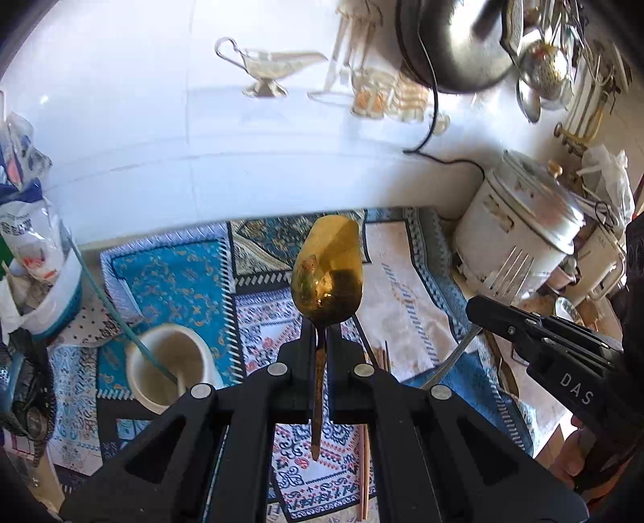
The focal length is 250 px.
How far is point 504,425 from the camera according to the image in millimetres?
255

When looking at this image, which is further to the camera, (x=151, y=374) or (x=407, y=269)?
(x=407, y=269)

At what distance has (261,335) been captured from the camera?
1.047 ft

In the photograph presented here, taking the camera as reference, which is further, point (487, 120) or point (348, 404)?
point (487, 120)

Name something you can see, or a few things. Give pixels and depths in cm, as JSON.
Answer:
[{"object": "glossy white tiled wall", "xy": [161, 133], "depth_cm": 23.5}]

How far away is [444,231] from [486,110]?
11.18 inches

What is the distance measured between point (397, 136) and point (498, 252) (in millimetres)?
275

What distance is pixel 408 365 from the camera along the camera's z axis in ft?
1.062

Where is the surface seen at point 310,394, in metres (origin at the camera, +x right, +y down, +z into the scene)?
(-0.004, 0.045, 0.073)

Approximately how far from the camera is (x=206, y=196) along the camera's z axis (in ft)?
1.084

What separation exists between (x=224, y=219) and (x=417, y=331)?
35.9cm

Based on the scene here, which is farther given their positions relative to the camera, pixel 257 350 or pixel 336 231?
pixel 257 350

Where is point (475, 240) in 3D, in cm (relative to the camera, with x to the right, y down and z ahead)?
(30.4, -3.6, 42.3)

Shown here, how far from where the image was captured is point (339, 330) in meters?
0.105

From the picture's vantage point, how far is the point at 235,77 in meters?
0.220

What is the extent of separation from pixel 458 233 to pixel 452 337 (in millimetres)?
236

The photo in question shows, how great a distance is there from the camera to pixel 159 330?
199mm

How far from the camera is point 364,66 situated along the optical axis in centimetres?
24.8
